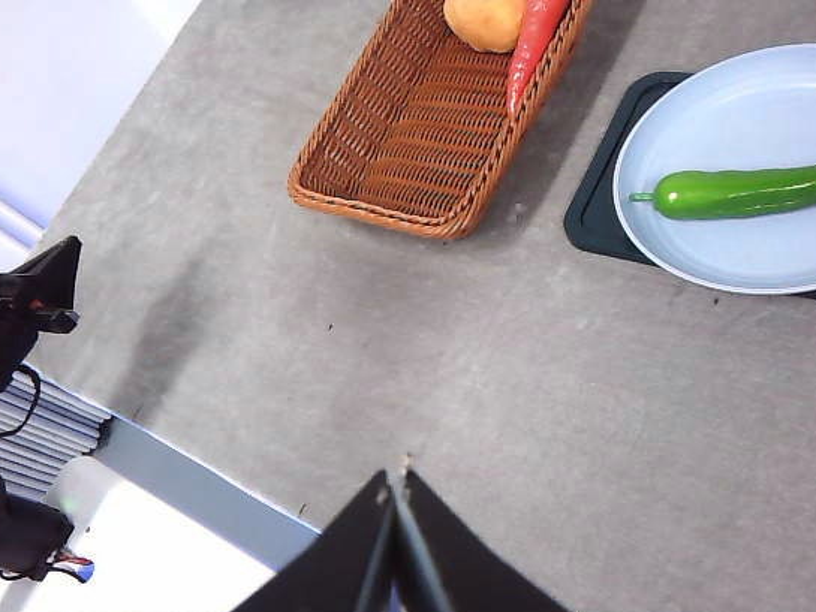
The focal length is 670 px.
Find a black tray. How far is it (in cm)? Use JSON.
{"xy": [595, 190], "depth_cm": 51.2}
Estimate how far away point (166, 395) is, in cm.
63.2
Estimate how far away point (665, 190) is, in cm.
45.0
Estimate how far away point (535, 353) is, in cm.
48.3
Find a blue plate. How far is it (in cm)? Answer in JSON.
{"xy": [743, 255], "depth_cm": 44.1}
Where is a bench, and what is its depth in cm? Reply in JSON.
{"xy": [535, 403], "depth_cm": 46.7}
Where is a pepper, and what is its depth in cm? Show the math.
Position in the image: (756, 190)
Edge pixels: (745, 170), (749, 216)
Size in the image = sqrt((749 - 745)^2 + (216 - 170)^2) = 46 px
True size: about 2.9 cm
Depth = focal length * true size / size in the image = 670 * 2.9 / 46 = 42.2 cm
